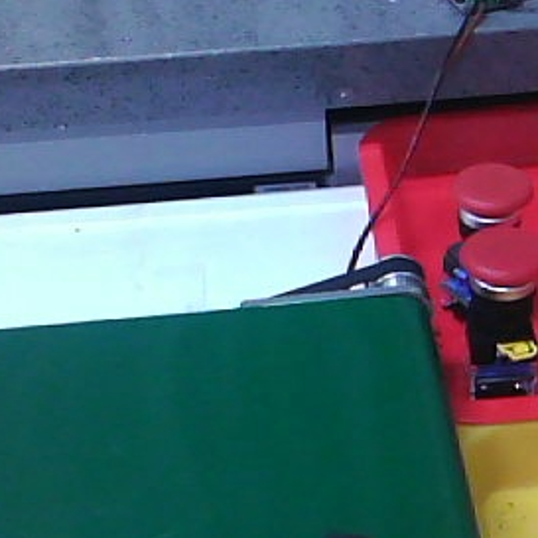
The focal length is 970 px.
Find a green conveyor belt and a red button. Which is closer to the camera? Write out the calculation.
Green conveyor belt: pixel (73, 479), depth ≈ 34.3 cm
Red button: pixel (493, 190), depth ≈ 44.4 cm
Comparison: 34.3 < 44.4
Closer: green conveyor belt
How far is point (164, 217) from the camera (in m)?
0.584
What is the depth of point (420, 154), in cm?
58.5
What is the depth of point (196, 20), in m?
0.557
